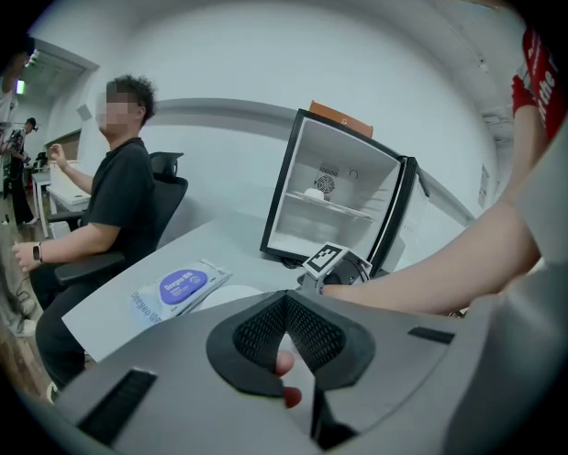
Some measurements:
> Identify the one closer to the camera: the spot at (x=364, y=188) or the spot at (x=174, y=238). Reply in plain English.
In the depth comparison of the spot at (x=364, y=188) and the spot at (x=174, y=238), the closer one is the spot at (x=364, y=188).
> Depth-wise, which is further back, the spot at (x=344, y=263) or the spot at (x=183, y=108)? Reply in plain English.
From the camera's viewpoint, the farther of the spot at (x=344, y=263) and the spot at (x=183, y=108) is the spot at (x=183, y=108).
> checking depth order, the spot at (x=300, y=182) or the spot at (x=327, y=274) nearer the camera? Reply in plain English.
The nearer to the camera, of the spot at (x=300, y=182) and the spot at (x=327, y=274), is the spot at (x=327, y=274).
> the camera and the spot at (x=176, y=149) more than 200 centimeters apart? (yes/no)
No
